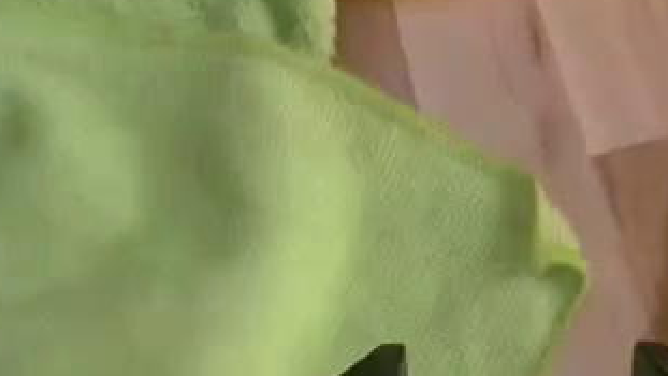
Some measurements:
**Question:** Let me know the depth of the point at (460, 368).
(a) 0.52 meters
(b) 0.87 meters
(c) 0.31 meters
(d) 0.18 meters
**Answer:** d

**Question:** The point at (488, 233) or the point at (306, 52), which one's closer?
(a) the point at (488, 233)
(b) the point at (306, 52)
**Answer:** a

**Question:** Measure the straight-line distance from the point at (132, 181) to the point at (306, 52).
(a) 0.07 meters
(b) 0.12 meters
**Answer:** a

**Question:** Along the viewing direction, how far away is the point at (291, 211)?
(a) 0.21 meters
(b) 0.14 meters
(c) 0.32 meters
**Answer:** a

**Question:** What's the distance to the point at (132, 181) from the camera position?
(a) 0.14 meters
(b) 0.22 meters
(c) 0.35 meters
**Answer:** b

